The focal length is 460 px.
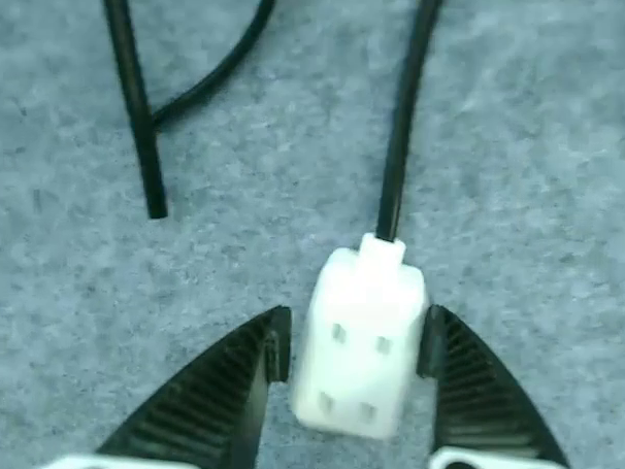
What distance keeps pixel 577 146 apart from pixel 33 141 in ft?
0.49

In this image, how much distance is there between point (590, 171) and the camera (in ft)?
0.40

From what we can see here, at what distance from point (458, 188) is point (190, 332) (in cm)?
9.6

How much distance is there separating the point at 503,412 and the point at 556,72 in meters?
0.08

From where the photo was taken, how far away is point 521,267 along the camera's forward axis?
0.433 ft

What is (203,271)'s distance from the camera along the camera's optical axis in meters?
0.14

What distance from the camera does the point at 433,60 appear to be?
11.6 cm

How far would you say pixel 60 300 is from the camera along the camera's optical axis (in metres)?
0.16

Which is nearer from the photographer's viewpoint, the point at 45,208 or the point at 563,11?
the point at 563,11

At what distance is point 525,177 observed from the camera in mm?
123

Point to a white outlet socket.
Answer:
(360,350)

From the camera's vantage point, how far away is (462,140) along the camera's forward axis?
0.401ft

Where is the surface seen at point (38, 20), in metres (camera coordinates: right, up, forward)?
(-0.072, 0.056, 0.125)

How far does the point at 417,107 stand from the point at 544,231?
0.05 metres

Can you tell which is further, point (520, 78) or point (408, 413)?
point (408, 413)

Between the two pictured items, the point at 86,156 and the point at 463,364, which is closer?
the point at 463,364

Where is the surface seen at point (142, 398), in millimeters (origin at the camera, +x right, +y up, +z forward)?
(-60, -58, 167)

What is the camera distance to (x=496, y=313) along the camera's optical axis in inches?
5.43
